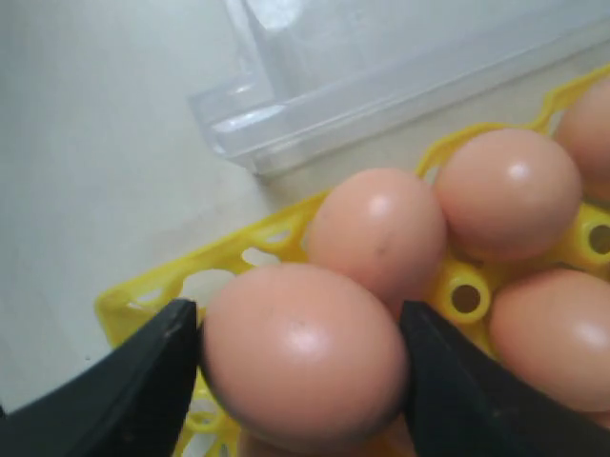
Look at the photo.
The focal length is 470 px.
<question>farther from camera: the surface at (566, 343) than the surface at (132, 373)?
A. No
B. Yes</question>
<answer>B</answer>
<question>farther from camera: the surface at (508, 202) than the surface at (542, 402)?
A. Yes
B. No</question>
<answer>A</answer>
<question>farther from camera: the surface at (140, 405) than the surface at (411, 182)?
A. No
B. Yes</question>
<answer>A</answer>
<question>Work out how far the surface at (95, 188) is from the camera's viewpoint.
A. 0.144m
B. 0.291m
C. 0.205m</question>
<answer>C</answer>
<question>how far is it the surface at (411, 182) to the surface at (132, 373)
A. 0.054m
B. 0.092m</question>
<answer>B</answer>
<question>Estimate, in the real 3D scene, the distance from the surface at (566, 343) to the surface at (542, 402).
A. 0.067m
B. 0.031m
C. 0.145m</question>
<answer>A</answer>
<question>Kindly provide the distance between the surface at (95, 188) and the surface at (140, 405).
A. 0.272m
B. 0.145m</question>
<answer>B</answer>
